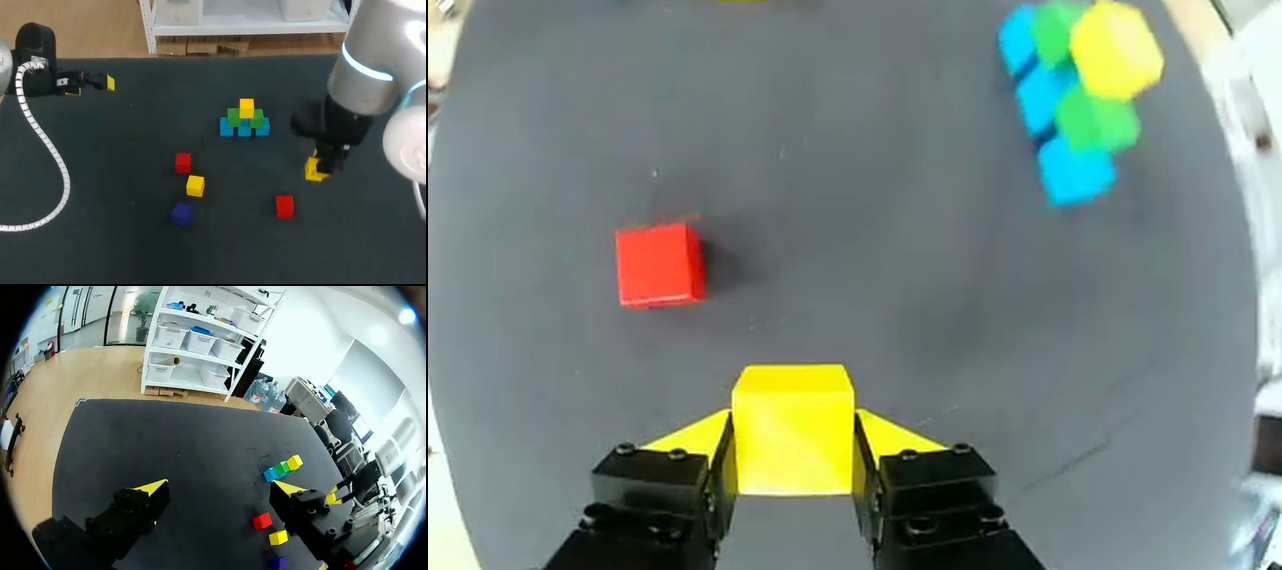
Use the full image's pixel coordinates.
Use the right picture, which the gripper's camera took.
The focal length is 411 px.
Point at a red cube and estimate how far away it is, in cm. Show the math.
Pixel: (660, 266)
Opposite edges: (659, 224), (663, 308)
Size in the image = sqrt((663 - 659)^2 + (308 - 224)^2) = 84 px
Actual size: about 3.3 cm
Distance from the camera = focal length * actual size / size in the image = 411 * 3.3 / 84 = 16.1 cm
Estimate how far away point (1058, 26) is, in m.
0.152
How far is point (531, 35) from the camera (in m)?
0.193
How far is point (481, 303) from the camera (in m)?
0.174
